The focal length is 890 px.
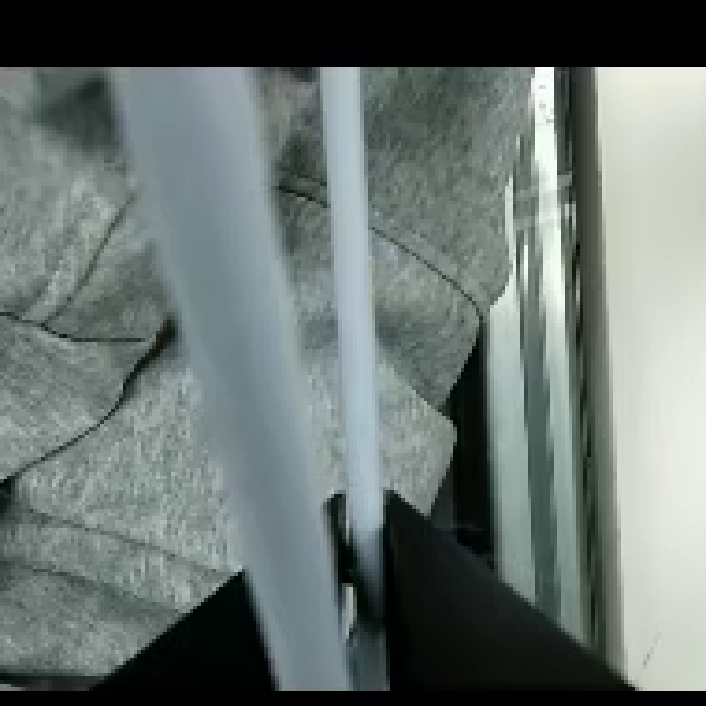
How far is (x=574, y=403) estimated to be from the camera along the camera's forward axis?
29.4cm

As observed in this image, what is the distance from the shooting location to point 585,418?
0.970 ft

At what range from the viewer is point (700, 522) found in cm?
30.9

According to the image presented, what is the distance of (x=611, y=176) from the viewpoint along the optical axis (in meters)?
0.296

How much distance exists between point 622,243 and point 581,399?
0.053 m

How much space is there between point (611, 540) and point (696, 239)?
0.106m

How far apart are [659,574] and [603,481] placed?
4.0 centimetres

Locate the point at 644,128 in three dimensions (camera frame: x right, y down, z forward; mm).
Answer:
(96, -74, 299)

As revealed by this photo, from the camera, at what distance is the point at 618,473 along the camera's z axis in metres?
0.300

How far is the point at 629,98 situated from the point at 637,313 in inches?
2.78

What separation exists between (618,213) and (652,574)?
0.123m

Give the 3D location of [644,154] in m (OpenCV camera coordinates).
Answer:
(0.096, -0.066, 0.300)

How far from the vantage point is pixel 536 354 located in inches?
11.40

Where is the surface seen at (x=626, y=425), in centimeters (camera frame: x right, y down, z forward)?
(9.2, 2.4, 30.0)

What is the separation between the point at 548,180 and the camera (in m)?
0.289

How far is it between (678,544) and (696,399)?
0.165 feet

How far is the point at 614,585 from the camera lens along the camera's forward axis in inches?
11.82

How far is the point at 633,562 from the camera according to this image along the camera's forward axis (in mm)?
302
